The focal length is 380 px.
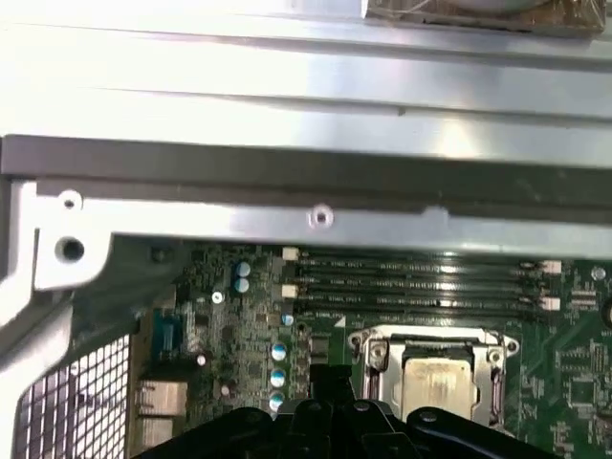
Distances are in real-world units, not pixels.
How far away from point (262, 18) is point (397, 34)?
0.09 meters

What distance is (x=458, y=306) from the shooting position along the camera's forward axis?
22.4cm

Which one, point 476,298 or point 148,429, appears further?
point 476,298

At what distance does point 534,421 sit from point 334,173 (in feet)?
0.77

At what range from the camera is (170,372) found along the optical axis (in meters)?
0.20

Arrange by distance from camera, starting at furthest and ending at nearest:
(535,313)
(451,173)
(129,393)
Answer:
(535,313)
(129,393)
(451,173)

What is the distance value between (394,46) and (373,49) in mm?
14

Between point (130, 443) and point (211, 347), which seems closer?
point (130, 443)

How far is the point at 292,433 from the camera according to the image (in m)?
0.10

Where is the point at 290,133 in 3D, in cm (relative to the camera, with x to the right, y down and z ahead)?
(-0.9, -6.7, 25.3)

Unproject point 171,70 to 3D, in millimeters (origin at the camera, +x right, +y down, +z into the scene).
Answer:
(-87, -108, 248)

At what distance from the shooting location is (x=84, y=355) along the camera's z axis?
14.5 cm

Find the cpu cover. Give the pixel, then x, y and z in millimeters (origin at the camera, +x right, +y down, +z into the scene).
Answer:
(430,338), at (75, 62, 222)

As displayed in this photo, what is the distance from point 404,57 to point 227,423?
0.24m

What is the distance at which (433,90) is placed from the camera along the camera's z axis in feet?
0.84

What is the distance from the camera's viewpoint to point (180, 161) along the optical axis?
0.243ft

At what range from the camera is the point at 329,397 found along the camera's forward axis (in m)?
0.13

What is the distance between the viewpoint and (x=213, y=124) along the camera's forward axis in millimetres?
252
